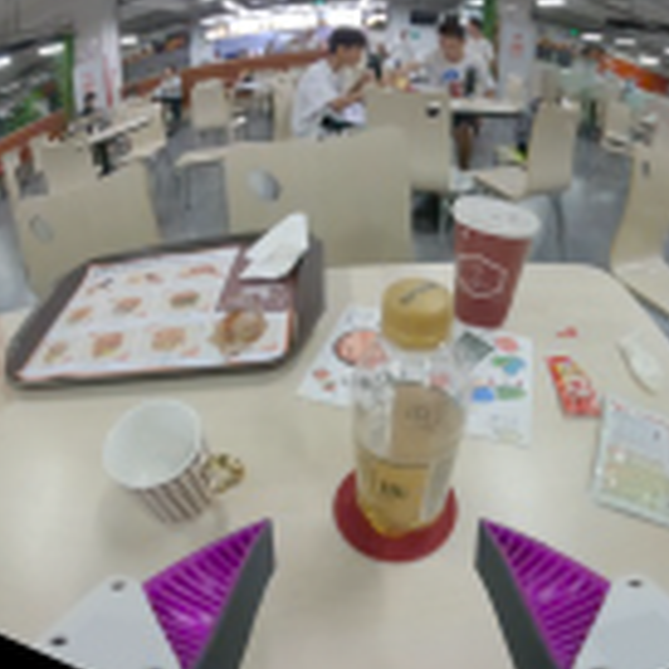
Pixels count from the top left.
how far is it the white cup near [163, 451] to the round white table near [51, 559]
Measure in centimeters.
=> That's roughly 14.7 cm.
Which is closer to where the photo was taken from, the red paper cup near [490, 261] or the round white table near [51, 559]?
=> The round white table is closer.
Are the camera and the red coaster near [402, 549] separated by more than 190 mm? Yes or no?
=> Yes.
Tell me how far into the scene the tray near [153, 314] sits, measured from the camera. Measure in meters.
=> 0.495 m or so.
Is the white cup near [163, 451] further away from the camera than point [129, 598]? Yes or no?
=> Yes.
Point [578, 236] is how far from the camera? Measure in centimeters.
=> It's roughly 244.5 cm from the lens.
